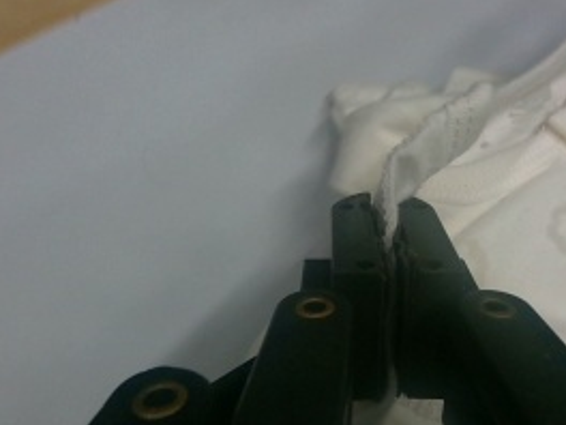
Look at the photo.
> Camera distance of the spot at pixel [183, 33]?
~0.290 meters
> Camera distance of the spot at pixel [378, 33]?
~0.292 meters
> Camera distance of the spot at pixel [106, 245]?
~0.208 meters
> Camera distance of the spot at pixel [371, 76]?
~0.269 meters
